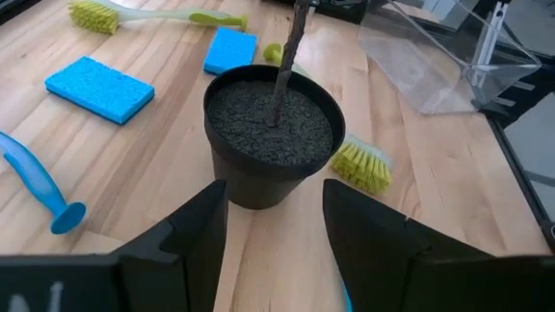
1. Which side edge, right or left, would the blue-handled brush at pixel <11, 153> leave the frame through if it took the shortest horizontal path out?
Left
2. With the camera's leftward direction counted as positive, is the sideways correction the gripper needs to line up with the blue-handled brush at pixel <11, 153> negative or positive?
Positive
